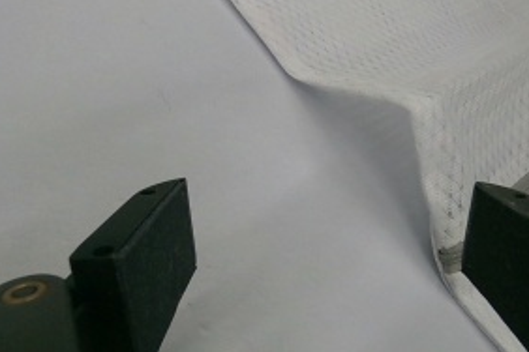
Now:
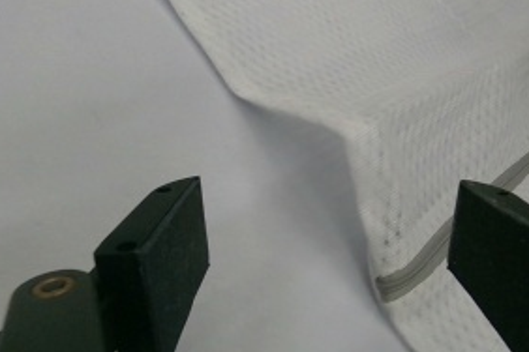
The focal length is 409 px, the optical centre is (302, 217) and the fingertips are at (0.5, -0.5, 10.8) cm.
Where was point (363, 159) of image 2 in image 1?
[427, 132]
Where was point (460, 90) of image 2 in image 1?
[509, 69]
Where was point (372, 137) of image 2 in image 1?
[435, 111]
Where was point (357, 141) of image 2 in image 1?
[422, 115]
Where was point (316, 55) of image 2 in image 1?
[364, 38]
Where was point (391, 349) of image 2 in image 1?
[452, 319]
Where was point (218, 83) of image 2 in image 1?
[274, 67]
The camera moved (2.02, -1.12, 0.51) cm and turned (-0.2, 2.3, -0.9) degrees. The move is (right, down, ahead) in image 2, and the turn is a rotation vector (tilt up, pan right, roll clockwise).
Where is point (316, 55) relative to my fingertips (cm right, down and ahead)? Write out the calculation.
In image 1: (364, 38)
Lens distortion: small
Without the rotation = (364, 38) rotated by (0.2, -2.3, 0.9) degrees = (350, 38)
Parallax in x = 350 - 316 = 34 px
Pixels from centre = 350 - 302 = 48 px
Depth = (focal length * move right - pixels from centre * move ahead) / parallax = (409 * 2.02 - 48 * 0.51) / 34 = (826.18 - 24.48) / 34 = 801.7 / 34 = 23.6 cm
Right of the camera = (x - centre x) * depth / focal length = (316 - 302) * 23.6 / 409 = 0.8 cm
Down from the camera = (y - centre y) * depth / focal length = (55 - 217) * 23.6 / 409 = -9.3 cm
Offset = (right, down, depth) - fingertips = (0.8, -9.3, 23.6) - (0.5, -0.5, 10.8) = (0.3, -8.8, 12.8) cm
Is that point where the fingertips would close? no
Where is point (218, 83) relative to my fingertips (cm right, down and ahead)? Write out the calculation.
In image 1: (274, 67)
Lens distortion: small
Without the rotation = (274, 67) rotated by (0.2, -2.3, 0.9) degrees = (260, 64)
Parallax in x = 260 - 218 = 42 px
Pixels from centre = 260 - 302 = -42 px
Depth = (focal length * move right - pixels from centre * move ahead) / parallax = (409 * 2.02 - (-42) * 0.51) / 42 = (826.18 - (-21.42)) / 42 = 847.6 / 42 = 20.2 cm
Right of the camera = (x - centre x) * depth / focal length = (218 - 302) * 20.2 / 409 = -4.1 cm
Down from the camera = (y - centre y) * depth / focal length = (83 - 217) * 20.2 / 409 = -6.6 cm
Offset = (right, down, depth) - fingertips = (-4.1, -6.6, 20.2) - (0.5, -0.5, 10.8) = (-4.6, -6.1, 9.4) cm
Is that point where the fingertips would close? no
